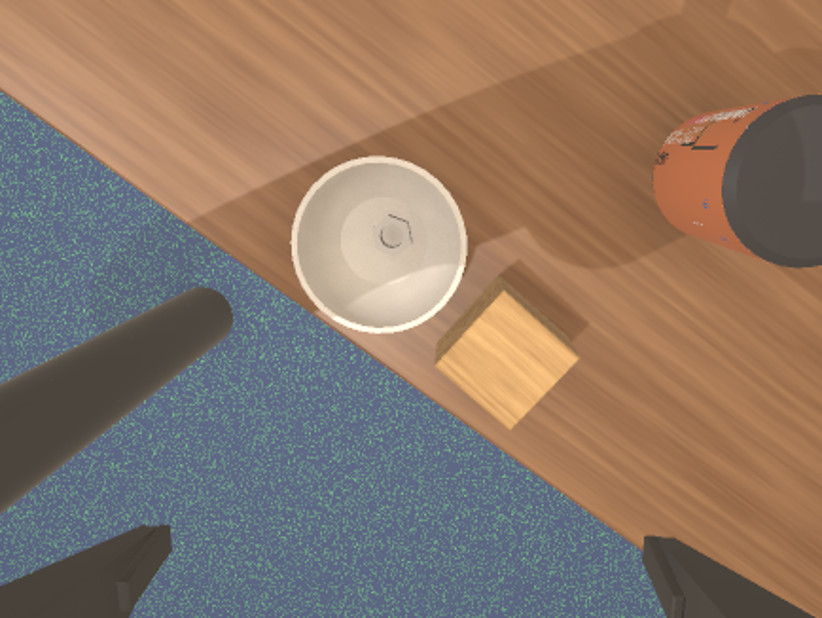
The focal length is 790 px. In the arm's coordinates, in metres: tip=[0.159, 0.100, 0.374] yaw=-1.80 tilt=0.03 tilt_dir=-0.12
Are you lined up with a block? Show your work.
Block: at (504, 353)
Spot straight below the gripper: (436, 310)
Offset right in the picture ≈ 0.035 m
Offset up in the picture ≈ -0.011 m
Picture right, in the arm's axes = (cos(yaw), sin(yaw)) = (cos(-1.80), sin(-1.80)) = (-0.227, -0.974)
Picture up, in the arm's axes = (-sin(yaw), cos(yaw)) = (0.974, -0.227)
Move = offset right × picture right + offset up × picture up = 0.035 × (-0.227, -0.974) + (-0.011) × (0.974, -0.227) = (-0.019, -0.032) m
Target = tip + move = (0.159, 0.100) + (-0.019, -0.032) = (0.140, 0.068) m
Length of the move = √((-0.019)² + (-0.032)²) = 0.037 m
Lined up (within 0.02 m)? 0.037 ≥ 0.02, so no
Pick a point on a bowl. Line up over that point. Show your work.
Bowl: at (353, 256)
Spot straight below the gripper: (436, 310)
Offset right in the picture ≈ -0.046 m
Offset up in the picture ≈ 0.030 m
Picture right, in the arm's axes = (cos(yaw), sin(yaw)) = (cos(-1.80), sin(-1.80)) = (-0.227, -0.974)
Picture up, in the arm's axes = (-sin(yaw), cos(yaw)) = (0.974, -0.227)
Move = offset right × picture right + offset up × picture up = -0.046 × (-0.227, -0.974) + 0.030 × (0.974, -0.227) = (0.040, 0.038) m
Target = tip + move = (0.159, 0.100) + (0.040, 0.038) = (0.199, 0.138) m
Length of the move = √(0.040² + 0.038²) = 0.055 m
Lined up before the move (within 0.02 m)? 0.055 ≥ 0.02, so no
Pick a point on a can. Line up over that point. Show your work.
Can: at (779, 179)
Spot straight below the gripper: (436, 310)
Offset right in the picture ≈ 0.134 m
Offset up in the picture ≈ 0.077 m
Picture right, in the arm's axes = (cos(yaw), sin(yaw)) = (cos(-1.80), sin(-1.80)) = (-0.227, -0.974)
Picture up, in the arm's axes = (-sin(yaw), cos(yaw)) = (0.974, -0.227)
Move = offset right × picture right + offset up × picture up = 0.134 × (-0.227, -0.974) + 0.077 × (0.974, -0.227) = (0.045, -0.148) m
Target = tip + move = (0.159, 0.100) + (0.045, -0.148) = (0.204, -0.048) m
Length of the move = √(0.045² + (-0.148)²) = 0.155 m
Lined up before the move (within 0.02 m)? 0.155 ≥ 0.02, so no
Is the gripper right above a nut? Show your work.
Nut: at (379, 236)
Spot straight below the gripper: (436, 310)
Offset right in the picture ≈ -0.031 m
Offset up in the picture ≈ 0.043 m
Picture right, in the arm's axes = (cos(yaw), sin(yaw)) = (cos(-1.80), sin(-1.80)) = (-0.227, -0.974)
Picture up, in the arm's axes = (-sin(yaw), cos(yaw)) = (0.974, -0.227)
Move = offset right × picture right + offset up × picture up = -0.031 × (-0.227, -0.974) + 0.043 × (0.974, -0.227) = (0.049, 0.020) m
Target = tip + move = (0.159, 0.100) + (0.049, 0.020) = (0.208, 0.120) m
Length of the move = √(0.049² + 0.020²) = 0.053 m
Lined up (within 0.02 m)? 0.053 ≥ 0.02, so no
